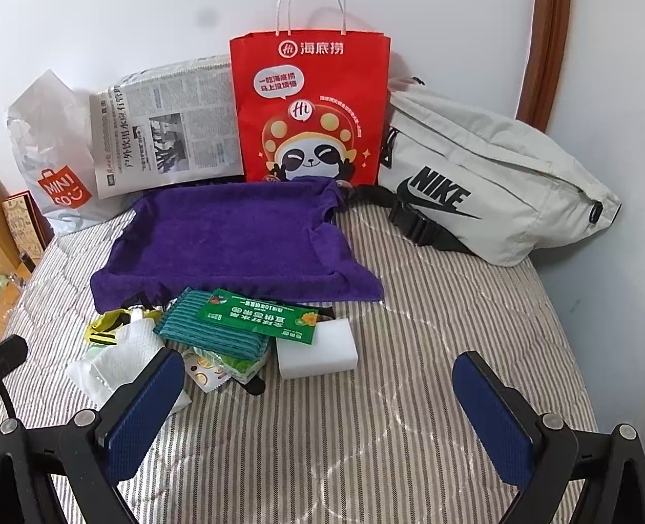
The real-world distance between the grey Nike bag located at (481, 179) and the green packet located at (256, 316) is approximately 13 inches.
From the white cloth located at (123, 358) to the red paper bag located at (313, 107) it is 16 inches.
The distance of the purple fabric tray located at (230, 240) from the teal cloth located at (209, 327) is about 7 inches.
Seen from the camera, of the purple fabric tray located at (230, 240) and the teal cloth located at (209, 327) the further one is the purple fabric tray.
In camera coordinates, the white cloth located at (123, 358) has a depth of 10 inches.
By my estimate, the white sponge located at (318, 356) is 12 inches from the camera.
